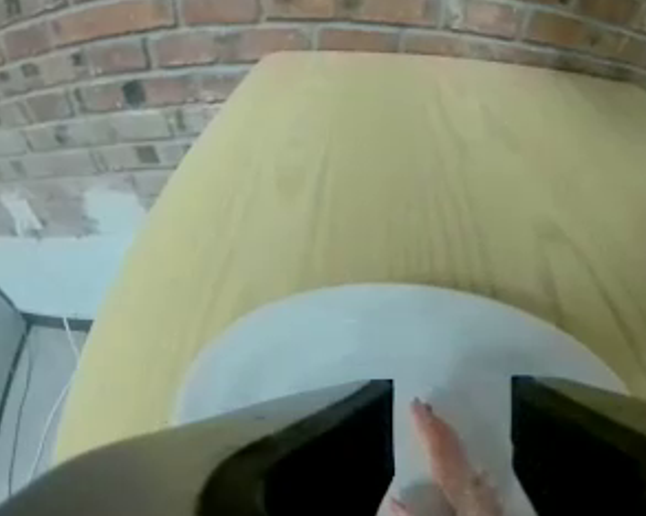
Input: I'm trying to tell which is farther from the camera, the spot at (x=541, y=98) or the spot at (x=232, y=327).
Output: The spot at (x=541, y=98).
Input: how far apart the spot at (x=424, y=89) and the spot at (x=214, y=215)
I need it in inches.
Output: ~10 inches.
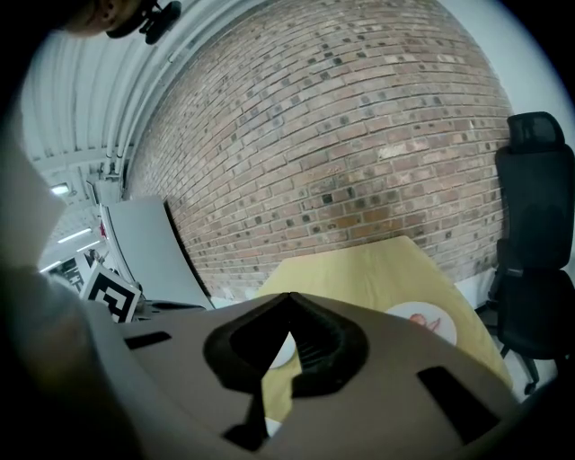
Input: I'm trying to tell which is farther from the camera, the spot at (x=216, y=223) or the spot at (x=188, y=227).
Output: The spot at (x=188, y=227).
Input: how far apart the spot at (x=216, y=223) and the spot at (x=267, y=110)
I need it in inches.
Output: ~29 inches.
